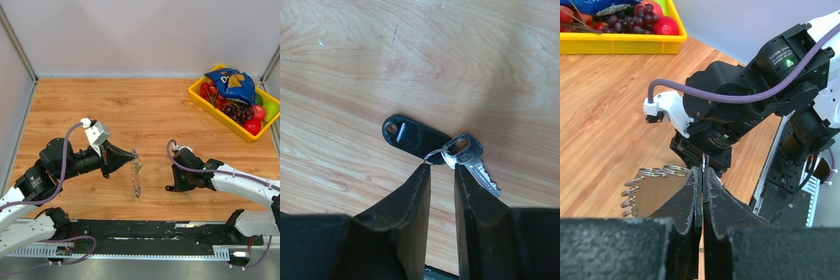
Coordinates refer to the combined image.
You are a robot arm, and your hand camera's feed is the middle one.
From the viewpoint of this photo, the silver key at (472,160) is 0.158 meters away.
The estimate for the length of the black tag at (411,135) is 0.038 meters.
